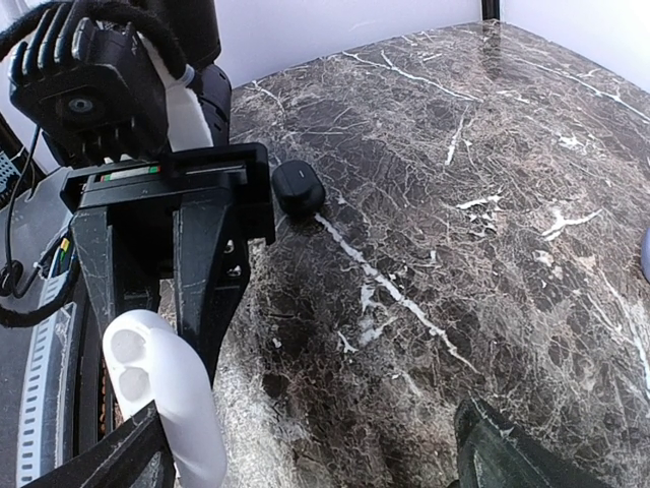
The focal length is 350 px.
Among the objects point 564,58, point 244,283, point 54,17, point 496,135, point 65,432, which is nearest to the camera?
point 54,17

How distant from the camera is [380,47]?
1.706ft

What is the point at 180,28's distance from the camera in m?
0.140

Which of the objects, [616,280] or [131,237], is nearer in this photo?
[131,237]

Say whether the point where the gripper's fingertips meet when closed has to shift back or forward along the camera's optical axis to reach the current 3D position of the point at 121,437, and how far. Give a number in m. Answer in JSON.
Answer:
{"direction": "back", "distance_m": 0.027}

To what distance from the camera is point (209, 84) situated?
0.189 metres

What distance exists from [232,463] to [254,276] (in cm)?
13.7

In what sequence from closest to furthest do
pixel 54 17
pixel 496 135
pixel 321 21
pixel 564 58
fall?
1. pixel 54 17
2. pixel 496 135
3. pixel 564 58
4. pixel 321 21

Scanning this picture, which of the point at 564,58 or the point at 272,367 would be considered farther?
the point at 564,58

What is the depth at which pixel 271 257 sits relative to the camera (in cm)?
27.0

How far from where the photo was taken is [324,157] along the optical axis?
339 millimetres

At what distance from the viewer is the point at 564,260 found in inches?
7.98

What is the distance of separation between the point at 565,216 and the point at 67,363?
435 mm

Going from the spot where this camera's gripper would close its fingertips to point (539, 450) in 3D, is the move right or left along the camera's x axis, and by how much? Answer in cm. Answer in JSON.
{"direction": "right", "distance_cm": 5.1}

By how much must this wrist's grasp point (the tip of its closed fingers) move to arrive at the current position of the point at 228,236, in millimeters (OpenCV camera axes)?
(-34, -55, 36)

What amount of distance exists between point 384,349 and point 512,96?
1.115 feet

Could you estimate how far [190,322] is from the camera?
11.6cm

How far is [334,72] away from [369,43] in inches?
6.70

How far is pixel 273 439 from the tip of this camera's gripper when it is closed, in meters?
0.107

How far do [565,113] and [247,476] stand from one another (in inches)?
17.67

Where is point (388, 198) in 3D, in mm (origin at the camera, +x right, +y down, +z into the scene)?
(60, -38, 280)

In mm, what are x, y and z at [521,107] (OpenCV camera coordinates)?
(234, -156, 327)

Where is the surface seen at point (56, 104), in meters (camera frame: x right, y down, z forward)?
(-0.069, -0.037, 0.070)

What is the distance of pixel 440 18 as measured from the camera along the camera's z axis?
580 millimetres

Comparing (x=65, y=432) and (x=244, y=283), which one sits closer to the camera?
(x=244, y=283)

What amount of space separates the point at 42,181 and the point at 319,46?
0.601m

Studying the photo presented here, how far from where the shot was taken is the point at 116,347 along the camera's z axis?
0.320ft
